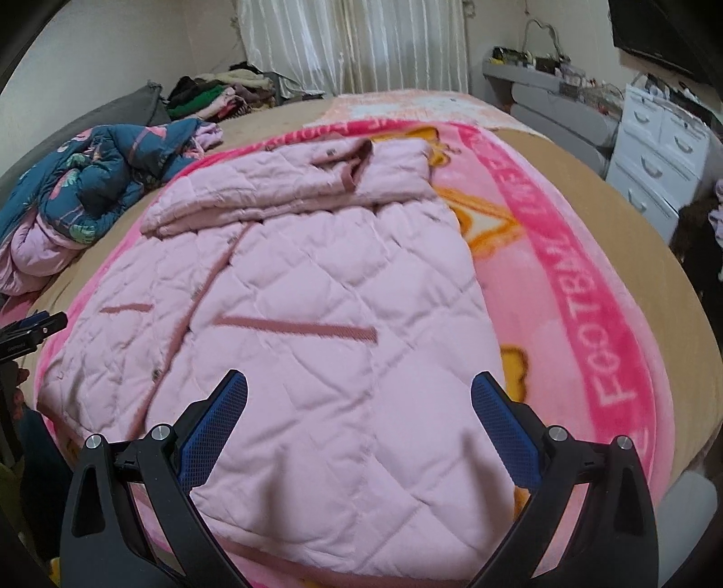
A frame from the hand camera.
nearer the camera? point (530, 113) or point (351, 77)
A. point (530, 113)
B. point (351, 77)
A
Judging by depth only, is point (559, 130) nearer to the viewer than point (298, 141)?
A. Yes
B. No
B
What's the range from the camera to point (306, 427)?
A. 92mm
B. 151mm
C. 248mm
B
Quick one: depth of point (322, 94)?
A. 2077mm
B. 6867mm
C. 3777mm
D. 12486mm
A
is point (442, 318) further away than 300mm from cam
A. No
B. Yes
A
